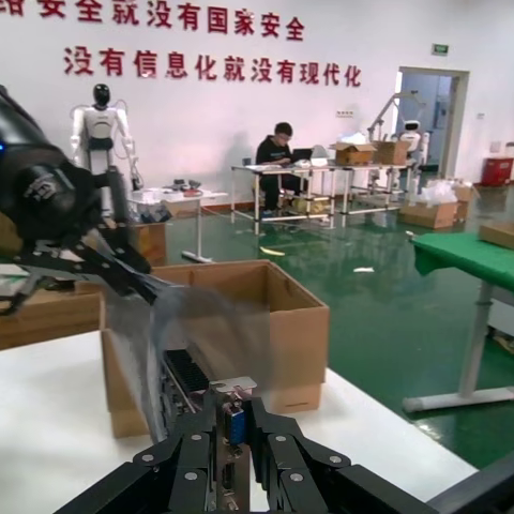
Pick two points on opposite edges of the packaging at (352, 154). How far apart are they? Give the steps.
True span ≈ 41.6 cm
Opposite edges: (335, 154), (374, 154)
Apparent span = 374 - 335 = 39 px
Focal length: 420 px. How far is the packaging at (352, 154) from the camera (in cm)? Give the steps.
Distance from the camera = focal length · true span / apparent span = 420 · 41.6 / 39 = 448.0 cm
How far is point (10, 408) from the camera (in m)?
0.644
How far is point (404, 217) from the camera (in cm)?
500.6
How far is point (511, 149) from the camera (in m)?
6.387
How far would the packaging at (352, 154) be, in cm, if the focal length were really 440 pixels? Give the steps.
Distance from the camera = focal length · true span / apparent span = 440 · 41.6 / 39 = 469.3 cm
